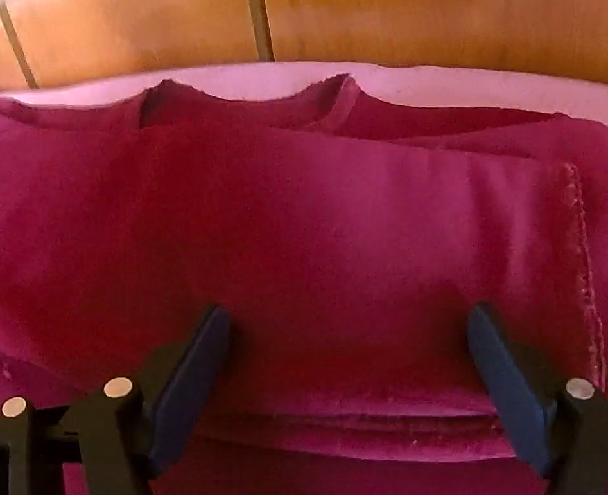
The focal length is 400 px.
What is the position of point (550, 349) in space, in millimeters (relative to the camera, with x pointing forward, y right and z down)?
(96, 70, 31)

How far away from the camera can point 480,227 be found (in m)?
0.126

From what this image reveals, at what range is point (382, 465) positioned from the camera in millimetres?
105

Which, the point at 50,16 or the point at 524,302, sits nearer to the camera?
the point at 524,302

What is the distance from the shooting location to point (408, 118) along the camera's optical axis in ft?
0.696

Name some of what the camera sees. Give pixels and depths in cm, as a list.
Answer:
- dark magenta garment (321, 231): 13.6 cm

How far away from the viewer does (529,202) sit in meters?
0.126

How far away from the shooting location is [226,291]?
13.0 cm

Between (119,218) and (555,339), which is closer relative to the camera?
(555,339)

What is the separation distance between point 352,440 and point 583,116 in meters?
0.288

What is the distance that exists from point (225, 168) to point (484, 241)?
0.105 meters

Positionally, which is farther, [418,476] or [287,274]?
[287,274]

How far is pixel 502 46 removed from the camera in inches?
12.33

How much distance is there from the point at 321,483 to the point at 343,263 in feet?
0.234

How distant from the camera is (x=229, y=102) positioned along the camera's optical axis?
263 mm

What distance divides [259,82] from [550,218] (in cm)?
27.3

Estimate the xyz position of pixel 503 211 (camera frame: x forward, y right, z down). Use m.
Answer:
(0.127, 0.071, -0.012)

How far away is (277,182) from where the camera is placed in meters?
0.151
